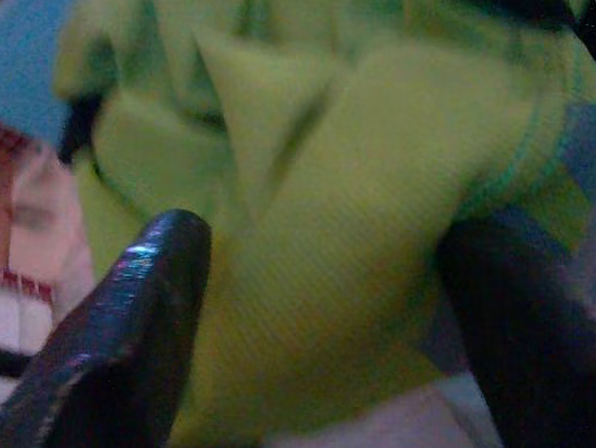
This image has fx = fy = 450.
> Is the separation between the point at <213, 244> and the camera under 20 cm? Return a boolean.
True
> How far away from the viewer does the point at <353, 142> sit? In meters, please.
0.091
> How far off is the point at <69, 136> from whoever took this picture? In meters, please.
0.216
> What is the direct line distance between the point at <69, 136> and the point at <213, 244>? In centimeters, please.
14.7
